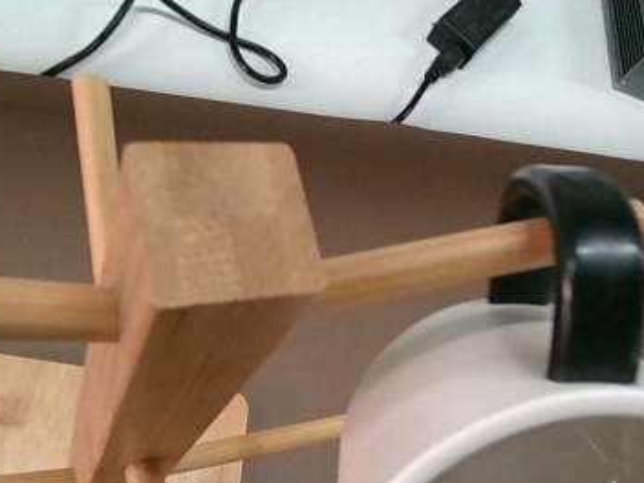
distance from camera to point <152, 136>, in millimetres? 513 mm
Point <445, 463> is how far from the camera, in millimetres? 113 mm
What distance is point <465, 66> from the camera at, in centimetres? 67.6 cm
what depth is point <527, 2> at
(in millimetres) 761 mm
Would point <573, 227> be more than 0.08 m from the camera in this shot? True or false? true
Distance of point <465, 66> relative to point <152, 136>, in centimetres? 31.6 cm
